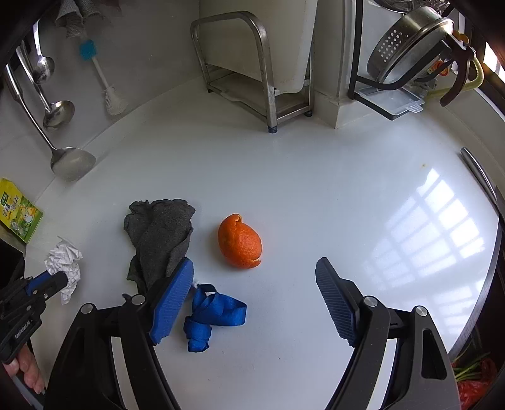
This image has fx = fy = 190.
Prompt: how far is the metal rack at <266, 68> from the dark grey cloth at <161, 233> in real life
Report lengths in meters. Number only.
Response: 0.201

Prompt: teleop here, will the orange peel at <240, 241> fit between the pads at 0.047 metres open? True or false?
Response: true

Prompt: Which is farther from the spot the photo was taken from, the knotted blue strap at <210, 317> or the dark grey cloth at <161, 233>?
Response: dark grey cloth

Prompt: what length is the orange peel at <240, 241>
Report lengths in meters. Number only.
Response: 0.048

